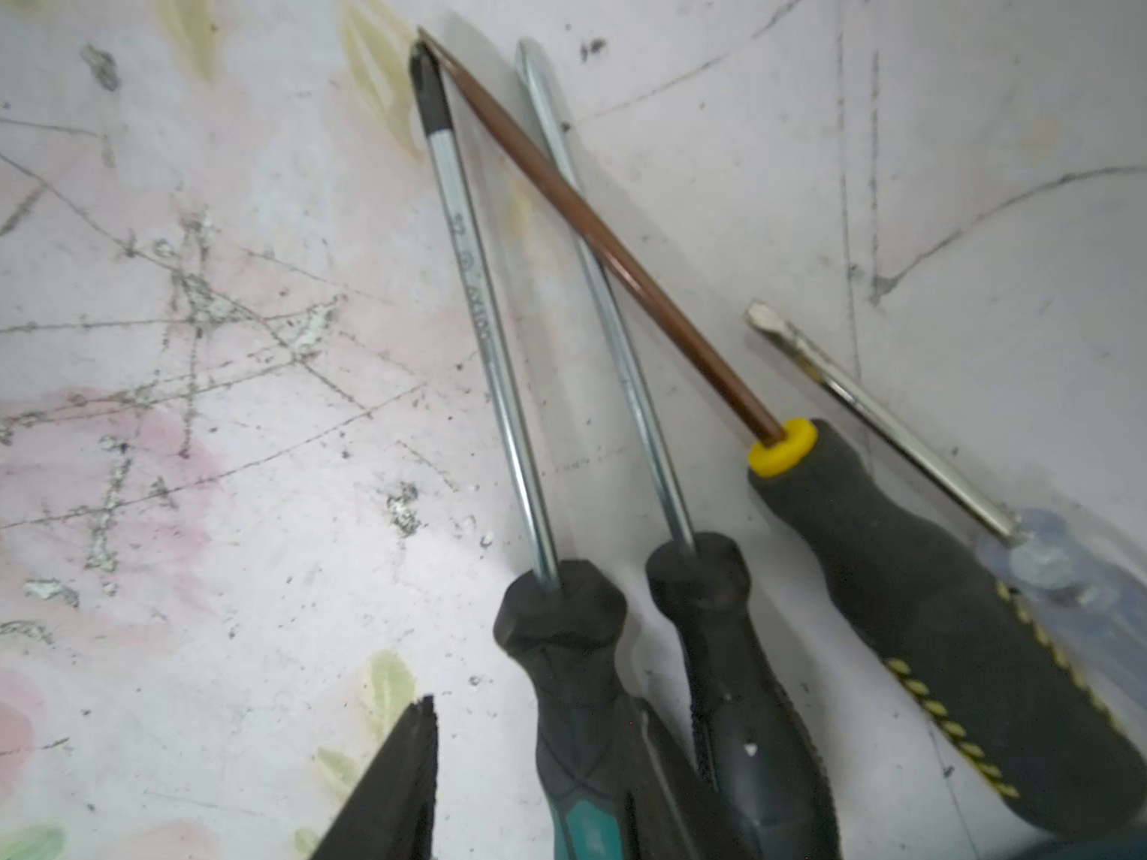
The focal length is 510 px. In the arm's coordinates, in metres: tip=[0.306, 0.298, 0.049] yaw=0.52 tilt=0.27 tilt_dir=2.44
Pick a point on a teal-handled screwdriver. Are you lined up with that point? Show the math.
Teal-handled screwdriver: at (559, 616)
Spot straight below the gripper: (530, 685)
Error right in the image ≈ 0.007 m
Error up in the image ≈ 0.016 m
Image right, in the arm's axes = (cos(yaw), sin(yaw)) = (cos(0.52), sin(0.52)) = (0.868, 0.497)
Image up, in the arm's axes = (-sin(yaw), cos(yaw)) = (-0.497, 0.868)
Move = error right × image right + error up × image up = 0.007 × (0.868, 0.497) + 0.016 × (-0.497, 0.868) = (-0.002, 0.017) m
Goal = tip + move = (0.306, 0.298) + (-0.002, 0.017) = (0.304, 0.315) m
Length of the move = √((-0.002)² + 0.017²) = 0.017 m
Lined up (within 0.02 m)? 0.017 < 0.02, so yes
